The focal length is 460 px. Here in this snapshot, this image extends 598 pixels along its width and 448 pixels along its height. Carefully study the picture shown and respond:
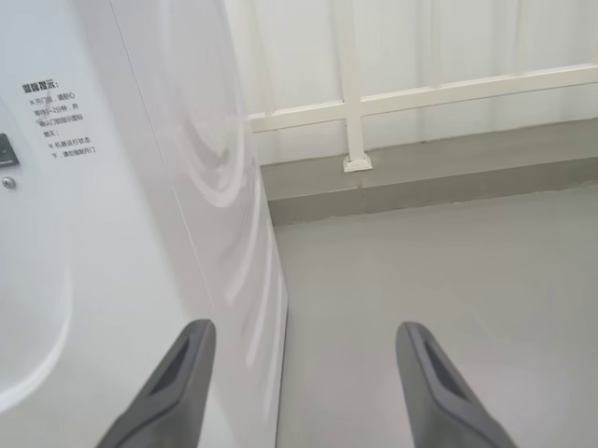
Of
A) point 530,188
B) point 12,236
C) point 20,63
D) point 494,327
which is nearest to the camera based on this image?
point 20,63

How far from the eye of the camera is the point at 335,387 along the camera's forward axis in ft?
2.21

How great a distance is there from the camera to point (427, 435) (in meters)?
0.08

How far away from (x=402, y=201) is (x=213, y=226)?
776 mm

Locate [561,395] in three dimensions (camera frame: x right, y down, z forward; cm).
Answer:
(35.6, 23.2, 59.8)

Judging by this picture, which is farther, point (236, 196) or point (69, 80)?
point (236, 196)

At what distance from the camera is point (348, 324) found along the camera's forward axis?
80.2 centimetres

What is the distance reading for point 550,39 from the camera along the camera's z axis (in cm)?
113.3

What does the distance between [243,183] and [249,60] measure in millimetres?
679

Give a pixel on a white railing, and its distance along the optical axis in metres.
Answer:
[534,74], 1.148 metres

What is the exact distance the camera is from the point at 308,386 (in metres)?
0.69

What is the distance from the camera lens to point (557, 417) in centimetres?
56.7

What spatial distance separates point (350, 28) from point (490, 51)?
1.118 ft

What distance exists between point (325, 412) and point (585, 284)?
1.681 feet

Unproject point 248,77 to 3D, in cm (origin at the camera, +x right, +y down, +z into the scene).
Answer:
(-13.1, -36.4, 121.9)

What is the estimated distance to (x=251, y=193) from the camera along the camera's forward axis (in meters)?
0.66

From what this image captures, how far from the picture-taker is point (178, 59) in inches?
16.47

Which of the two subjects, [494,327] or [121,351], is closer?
[121,351]
